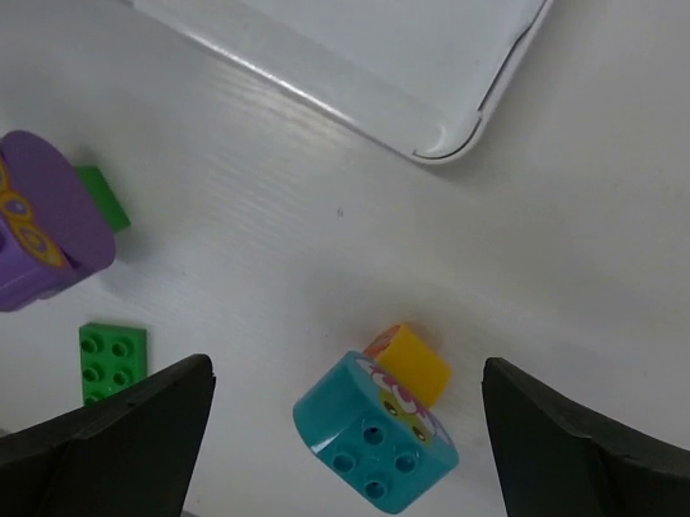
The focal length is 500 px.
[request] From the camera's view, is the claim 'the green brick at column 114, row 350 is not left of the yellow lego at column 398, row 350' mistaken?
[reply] Yes.
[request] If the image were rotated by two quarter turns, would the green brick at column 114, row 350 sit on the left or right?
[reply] Right.
